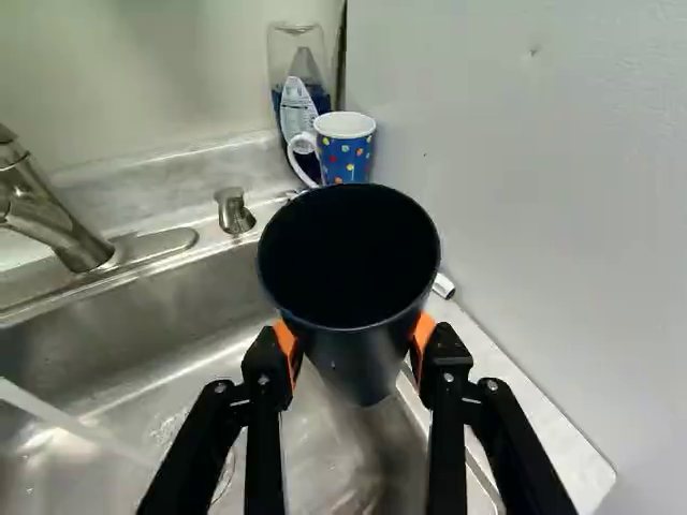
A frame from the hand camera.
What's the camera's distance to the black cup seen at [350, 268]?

17.0 cm

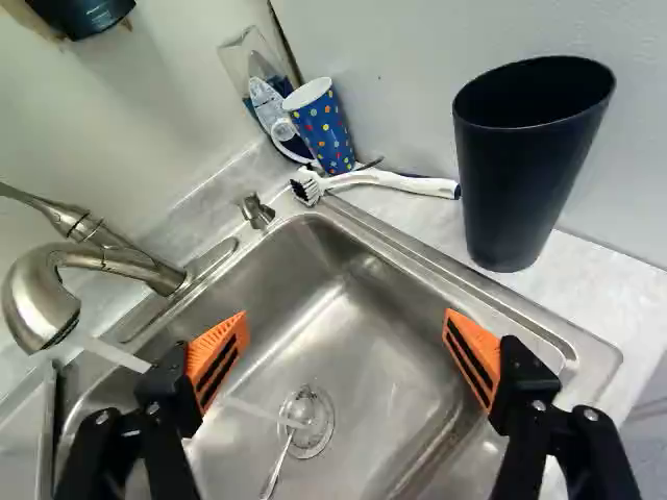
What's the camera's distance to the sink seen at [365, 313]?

51.4 cm

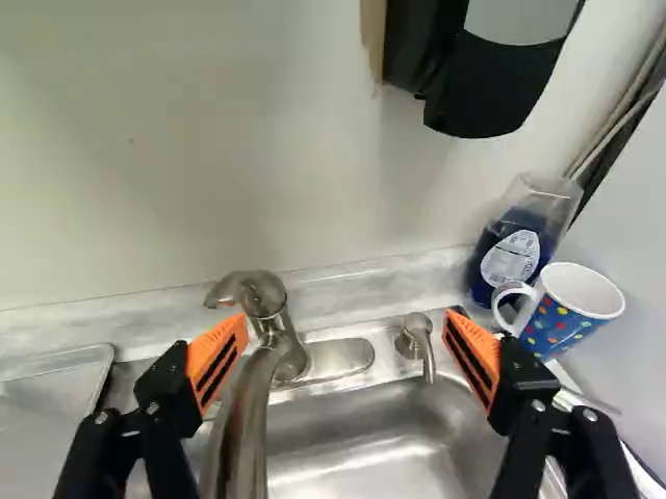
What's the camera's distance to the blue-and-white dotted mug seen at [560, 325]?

29.8 cm

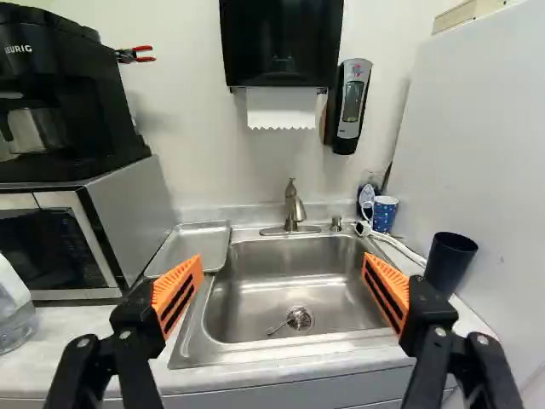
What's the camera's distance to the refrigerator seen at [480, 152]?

47.4 cm

